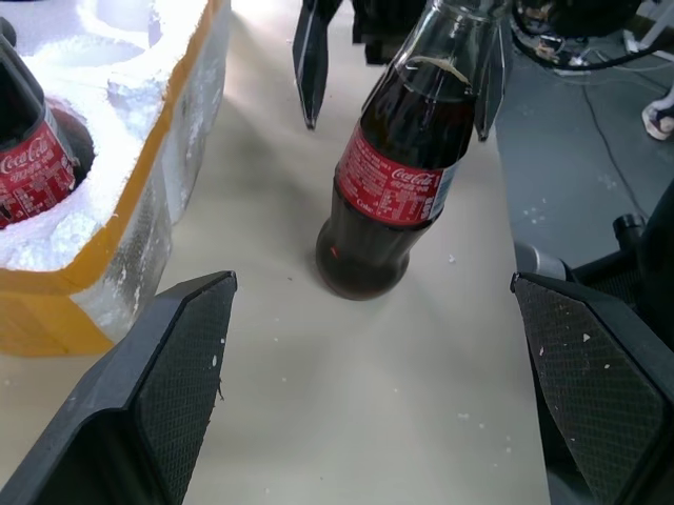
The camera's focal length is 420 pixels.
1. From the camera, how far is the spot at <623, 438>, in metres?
0.064
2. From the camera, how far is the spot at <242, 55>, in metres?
0.348
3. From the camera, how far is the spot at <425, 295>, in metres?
0.254
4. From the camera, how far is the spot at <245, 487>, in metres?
0.177
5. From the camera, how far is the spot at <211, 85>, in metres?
0.261
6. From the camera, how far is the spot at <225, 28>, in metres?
0.267
